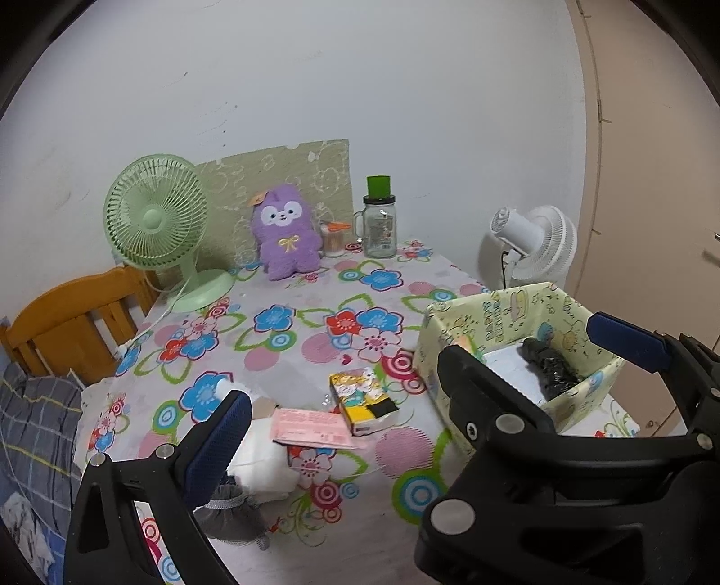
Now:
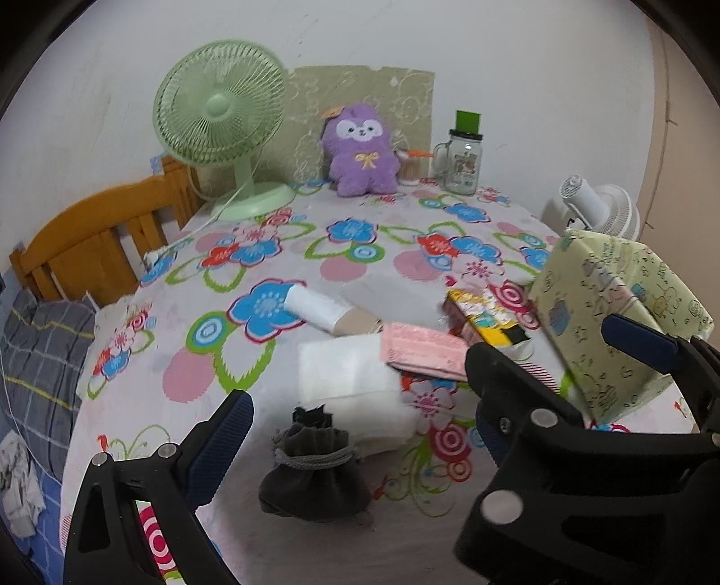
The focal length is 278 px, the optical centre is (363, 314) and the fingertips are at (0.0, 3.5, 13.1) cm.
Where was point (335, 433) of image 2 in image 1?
[230, 488]
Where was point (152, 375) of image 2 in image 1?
[131, 451]
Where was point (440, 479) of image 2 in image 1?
[317, 521]
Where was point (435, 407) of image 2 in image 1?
[316, 469]
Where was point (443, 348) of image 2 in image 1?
[319, 425]
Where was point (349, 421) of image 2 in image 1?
[248, 480]
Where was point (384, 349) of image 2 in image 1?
[272, 430]
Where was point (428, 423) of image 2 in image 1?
[310, 480]
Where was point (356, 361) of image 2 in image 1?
[254, 439]
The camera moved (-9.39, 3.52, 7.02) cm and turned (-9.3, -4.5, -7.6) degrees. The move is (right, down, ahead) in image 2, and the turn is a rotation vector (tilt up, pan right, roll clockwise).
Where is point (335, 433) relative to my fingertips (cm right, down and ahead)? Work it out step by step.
In image 1: (230, 488)
Lens distortion: too large to triangulate
Depth: about 12.7 cm
Right of the camera: about -1.4 cm
Down from the camera: about 5.9 cm
Offset = (right, down, depth) - fingertips = (-1.4, 5.9, 12.7) - (0.0, 3.5, 13.1) = (-1.4, 2.4, -0.4) cm
Would the fingertips close on that exact spot? no
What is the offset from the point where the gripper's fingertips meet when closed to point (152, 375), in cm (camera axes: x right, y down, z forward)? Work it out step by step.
In image 1: (131, 451)
Lens distortion: too large to triangulate
Depth: about 19.8 cm
Right of the camera: about -19.5 cm
Down from the camera: about 5.7 cm
Offset = (right, down, depth) - fingertips = (-19.5, 5.7, 19.8) - (0.0, 3.5, 13.1) = (-19.5, 2.2, 6.7) cm
Would the fingertips close on that exact spot? no
